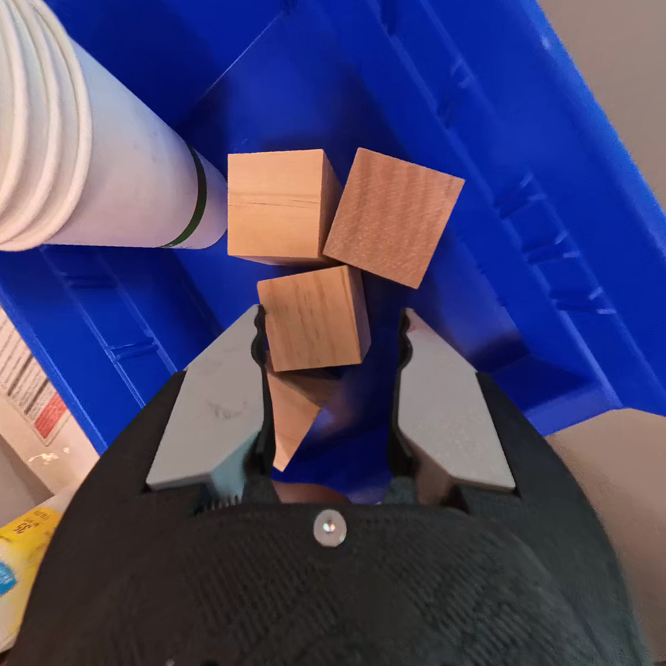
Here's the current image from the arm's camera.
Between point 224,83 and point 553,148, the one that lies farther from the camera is point 224,83.
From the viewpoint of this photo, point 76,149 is 9.4 centimetres away.
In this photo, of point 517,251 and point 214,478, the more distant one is point 517,251.
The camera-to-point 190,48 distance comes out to 16.4 centimetres.
